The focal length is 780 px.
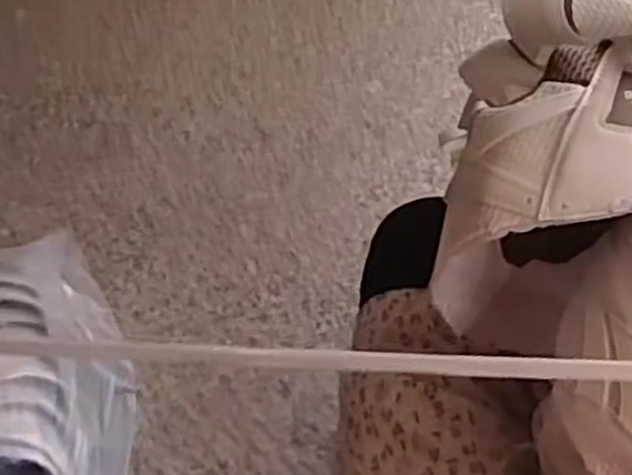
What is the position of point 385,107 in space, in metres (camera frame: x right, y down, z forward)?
(0.099, -0.185, 1.091)

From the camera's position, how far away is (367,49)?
115.3 cm

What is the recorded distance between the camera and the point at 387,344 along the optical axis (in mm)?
501

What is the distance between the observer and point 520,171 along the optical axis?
321 mm

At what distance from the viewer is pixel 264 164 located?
110.1 cm

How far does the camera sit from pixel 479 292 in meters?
0.43

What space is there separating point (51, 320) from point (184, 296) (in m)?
0.18

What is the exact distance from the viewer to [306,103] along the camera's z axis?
3.717 feet

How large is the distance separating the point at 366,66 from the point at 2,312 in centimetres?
56.2

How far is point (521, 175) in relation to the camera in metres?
0.32

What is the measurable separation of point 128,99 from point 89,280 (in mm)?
326

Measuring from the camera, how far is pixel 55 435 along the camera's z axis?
822 mm

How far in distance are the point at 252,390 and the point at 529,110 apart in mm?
671

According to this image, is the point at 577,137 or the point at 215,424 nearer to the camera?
the point at 577,137

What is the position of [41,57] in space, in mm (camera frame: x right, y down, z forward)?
(-429, -294, 1315)

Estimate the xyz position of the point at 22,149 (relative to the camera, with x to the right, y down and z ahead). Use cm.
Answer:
(-41.5, -13.6, 121.9)

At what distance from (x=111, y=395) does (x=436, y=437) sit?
0.54 m

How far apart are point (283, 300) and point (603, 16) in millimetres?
670

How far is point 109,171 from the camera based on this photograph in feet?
3.78
